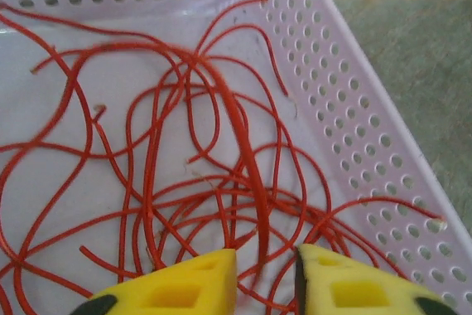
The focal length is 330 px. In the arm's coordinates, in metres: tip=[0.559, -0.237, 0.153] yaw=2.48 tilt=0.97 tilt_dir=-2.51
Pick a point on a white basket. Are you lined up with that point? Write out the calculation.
White basket: at (359, 139)
Going straight down, the gripper lands at: (194, 286)
Error right in the image ≈ 0.099 m
Error up in the image ≈ 0.092 m
Image right, in the arm's axes = (cos(yaw), sin(yaw)) = (cos(2.48), sin(2.48)) = (-0.789, 0.614)
Image up, in the arm's axes = (-sin(yaw), cos(yaw)) = (-0.614, -0.789)
Move = error right × image right + error up × image up = 0.099 × (-0.789, 0.614) + 0.092 × (-0.614, -0.789) = (-0.135, -0.012) m
New position = tip + move = (0.559, -0.237) + (-0.135, -0.012) = (0.424, -0.249) m
Distance to move = √((-0.135)² + (-0.012)²) = 0.136 m
Lined up (within 0.02 m)? 0.136 ≥ 0.02, so no
